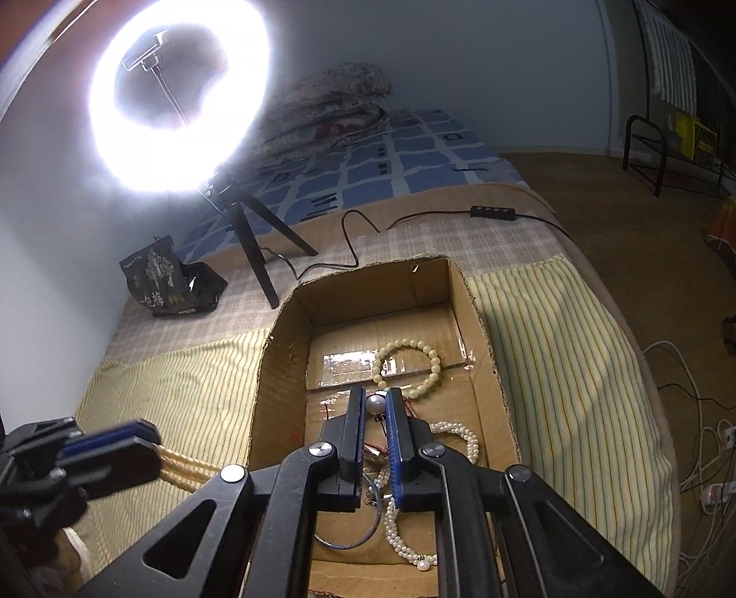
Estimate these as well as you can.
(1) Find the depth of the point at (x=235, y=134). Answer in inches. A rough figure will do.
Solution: 10in, roughly.
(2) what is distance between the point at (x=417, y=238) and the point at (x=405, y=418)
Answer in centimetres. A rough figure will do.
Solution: It comes to 32cm.
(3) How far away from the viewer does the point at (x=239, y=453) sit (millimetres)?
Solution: 243mm, roughly.
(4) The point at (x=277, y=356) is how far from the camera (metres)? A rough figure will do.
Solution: Its depth is about 0.25m.
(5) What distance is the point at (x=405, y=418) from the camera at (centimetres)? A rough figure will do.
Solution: Approximately 10cm.
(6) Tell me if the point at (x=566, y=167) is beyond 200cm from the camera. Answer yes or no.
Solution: no
